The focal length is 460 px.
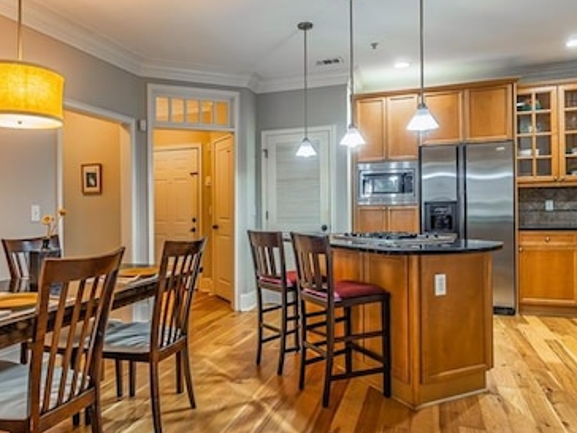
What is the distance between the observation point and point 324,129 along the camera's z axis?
208 inches

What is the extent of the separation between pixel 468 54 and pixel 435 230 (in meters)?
1.81

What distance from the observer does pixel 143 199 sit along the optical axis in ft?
14.8

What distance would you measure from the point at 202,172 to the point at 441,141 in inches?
119

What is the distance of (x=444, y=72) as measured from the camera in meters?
5.47

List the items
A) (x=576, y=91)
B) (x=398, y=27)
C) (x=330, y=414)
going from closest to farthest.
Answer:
1. (x=330, y=414)
2. (x=398, y=27)
3. (x=576, y=91)

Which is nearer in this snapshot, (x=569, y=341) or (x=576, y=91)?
(x=569, y=341)

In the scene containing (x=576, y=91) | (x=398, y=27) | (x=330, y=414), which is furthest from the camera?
(x=576, y=91)

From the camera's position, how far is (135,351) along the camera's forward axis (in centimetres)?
230

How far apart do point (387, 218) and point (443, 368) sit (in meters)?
2.52

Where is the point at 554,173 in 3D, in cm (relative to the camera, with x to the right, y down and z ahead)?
(275, -45, 511)

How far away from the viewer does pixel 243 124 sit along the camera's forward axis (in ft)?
17.2

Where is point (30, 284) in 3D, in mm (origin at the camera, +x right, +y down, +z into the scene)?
(-1368, 361, 2349)

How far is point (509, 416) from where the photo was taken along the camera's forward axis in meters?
2.68

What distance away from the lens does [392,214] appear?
519cm

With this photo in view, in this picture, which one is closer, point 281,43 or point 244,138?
point 281,43

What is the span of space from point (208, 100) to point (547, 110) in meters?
3.61

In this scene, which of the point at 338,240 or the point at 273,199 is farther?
the point at 273,199

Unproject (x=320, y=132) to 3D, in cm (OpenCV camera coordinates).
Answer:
(35, -95, 530)

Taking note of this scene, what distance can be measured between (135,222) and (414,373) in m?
2.93

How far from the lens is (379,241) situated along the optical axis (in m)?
3.21

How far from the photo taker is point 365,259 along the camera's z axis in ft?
10.4

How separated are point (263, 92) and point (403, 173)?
1874 millimetres
